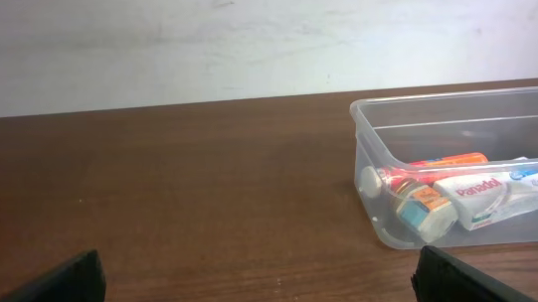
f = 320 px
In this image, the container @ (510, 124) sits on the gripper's right.
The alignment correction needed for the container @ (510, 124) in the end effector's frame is 27.9 cm to the right and 5.8 cm down.
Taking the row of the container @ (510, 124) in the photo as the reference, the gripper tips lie below it.
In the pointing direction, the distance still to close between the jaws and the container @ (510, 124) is 26.5 cm.
